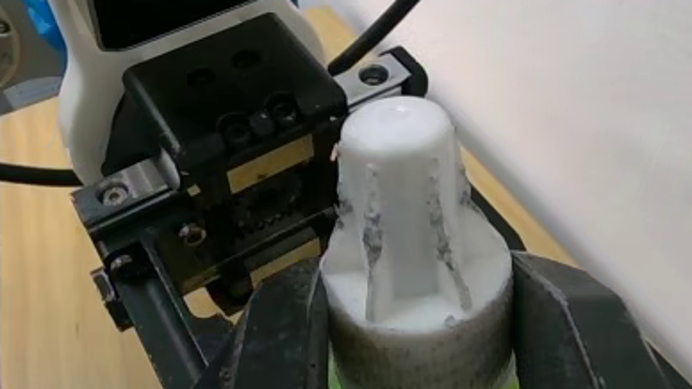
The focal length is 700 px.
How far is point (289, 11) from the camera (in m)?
0.151
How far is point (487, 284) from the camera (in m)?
0.087
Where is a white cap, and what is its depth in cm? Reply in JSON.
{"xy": [416, 266], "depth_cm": 8.5}
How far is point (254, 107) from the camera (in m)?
0.134
